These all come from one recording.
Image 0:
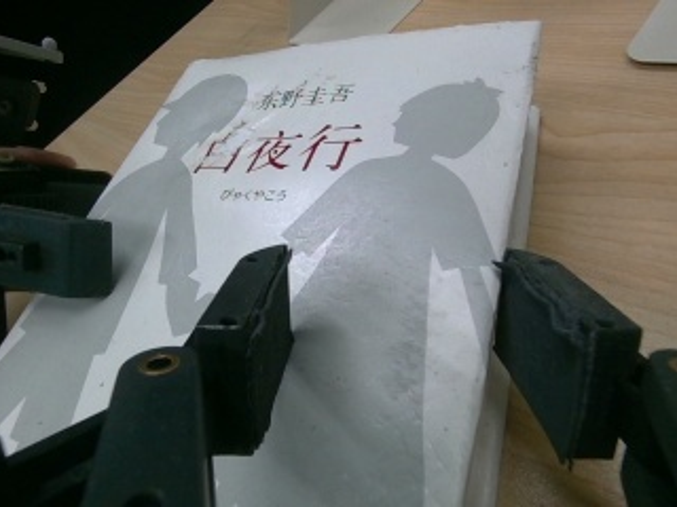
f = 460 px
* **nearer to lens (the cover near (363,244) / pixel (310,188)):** The cover near (363,244)
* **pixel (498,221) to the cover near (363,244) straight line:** 3 cm
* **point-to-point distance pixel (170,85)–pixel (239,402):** 39 cm
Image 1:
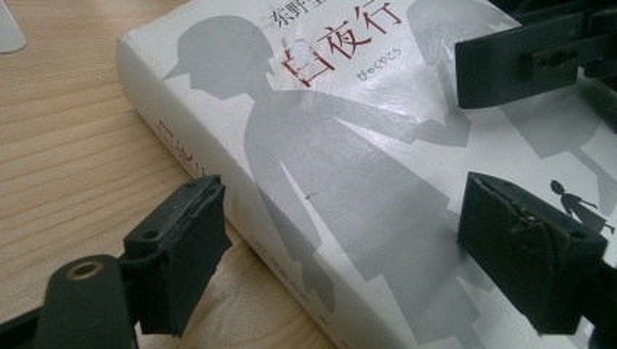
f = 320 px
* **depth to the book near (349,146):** 10 cm
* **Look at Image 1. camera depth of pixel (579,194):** 11 cm
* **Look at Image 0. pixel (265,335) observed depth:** 8 cm
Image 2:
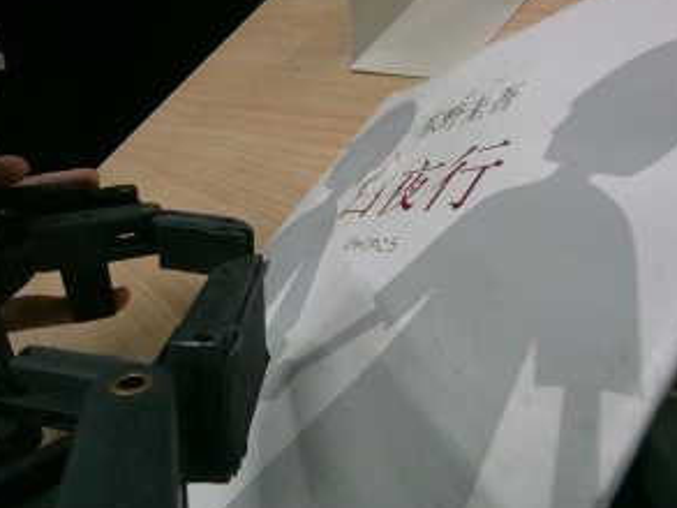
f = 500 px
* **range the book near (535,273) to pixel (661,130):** 3 cm
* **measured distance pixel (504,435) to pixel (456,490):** 1 cm
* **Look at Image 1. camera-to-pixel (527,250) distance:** 7 cm
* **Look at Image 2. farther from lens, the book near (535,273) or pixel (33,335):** Pixel (33,335)
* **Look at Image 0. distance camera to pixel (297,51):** 20 cm
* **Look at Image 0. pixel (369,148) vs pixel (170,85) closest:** Pixel (369,148)
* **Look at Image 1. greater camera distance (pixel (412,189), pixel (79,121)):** Pixel (79,121)
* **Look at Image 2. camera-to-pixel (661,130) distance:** 8 cm
